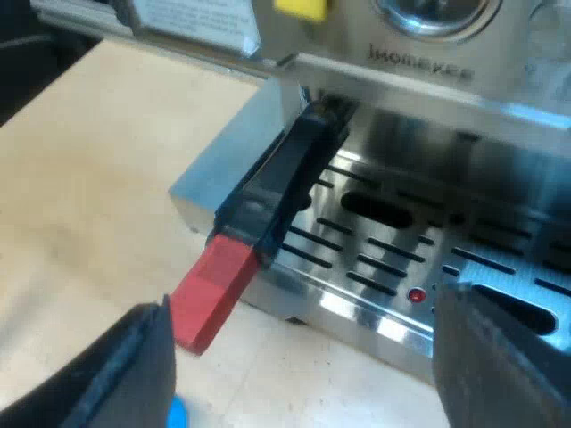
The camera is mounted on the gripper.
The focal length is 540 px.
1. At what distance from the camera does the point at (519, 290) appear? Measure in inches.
It's 13.5 inches away.
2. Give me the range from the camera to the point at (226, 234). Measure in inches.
The depth is 9.5 inches.
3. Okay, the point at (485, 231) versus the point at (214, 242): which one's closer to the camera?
That would be the point at (214, 242).
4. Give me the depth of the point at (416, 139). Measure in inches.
I'd say 15.0 inches.
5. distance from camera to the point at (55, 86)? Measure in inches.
About 26.1 inches.
